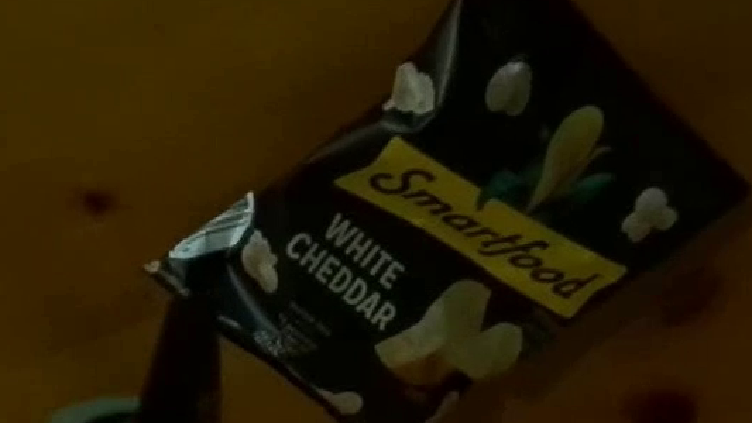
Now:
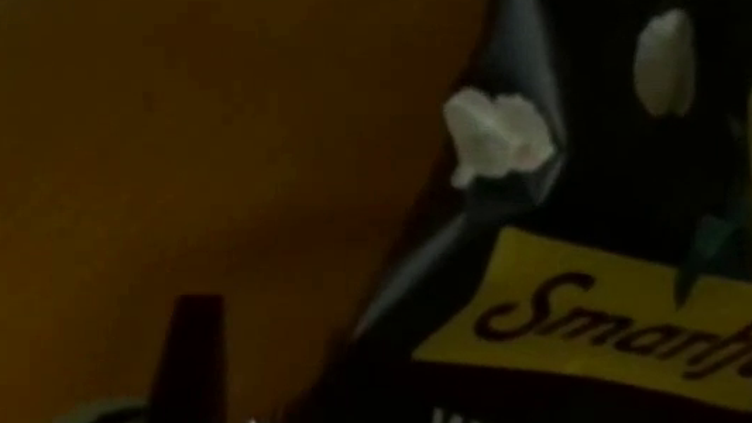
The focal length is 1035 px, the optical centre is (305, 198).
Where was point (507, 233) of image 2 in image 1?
[396, 139]
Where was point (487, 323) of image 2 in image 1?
[376, 180]
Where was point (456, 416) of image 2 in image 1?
[347, 220]
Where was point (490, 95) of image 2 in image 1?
[418, 70]
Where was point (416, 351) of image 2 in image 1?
[336, 180]
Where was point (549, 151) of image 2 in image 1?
[431, 108]
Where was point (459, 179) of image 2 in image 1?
[386, 105]
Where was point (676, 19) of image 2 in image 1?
[522, 66]
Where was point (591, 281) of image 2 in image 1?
[432, 178]
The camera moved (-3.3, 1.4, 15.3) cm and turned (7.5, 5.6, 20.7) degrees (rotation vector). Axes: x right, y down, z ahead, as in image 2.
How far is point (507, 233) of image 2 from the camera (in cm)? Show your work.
Match in image 1: (396, 139)
Lens distortion: small
Corrected for the turn = (396, 139) rotated by (-7.5, -5.6, -20.7) degrees = (294, 262)
Parallax in x = 294 - 507 = -213 px
Pixels from centre = 294 - 305 = -11 px
Depth = (focal length * move right - pixels from centre * move ahead) / parallax = (1035 * (-3.3) - (-11) * 15.3) / (-213) = (-3415.5 - (-168.3)) / (-213) = -3247.2 / (-213) = 15.2 cm
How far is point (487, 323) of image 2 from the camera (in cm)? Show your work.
Match in image 1: (376, 180)
Lens distortion: small
Corrected for the turn = (376, 180) rotated by (-7.5, -5.6, -20.7) degrees = (290, 307)
Parallax in x = 290 - 487 = -197 px
Pixels from centre = 290 - 305 = -15 px
Depth = (focal length * move right - pixels from centre * move ahead) / parallax = (1035 * (-3.3) - (-15) * 15.3) / (-197) = (-3415.5 - (-229.5)) / (-197) = -3186 / (-197) = 16.2 cm
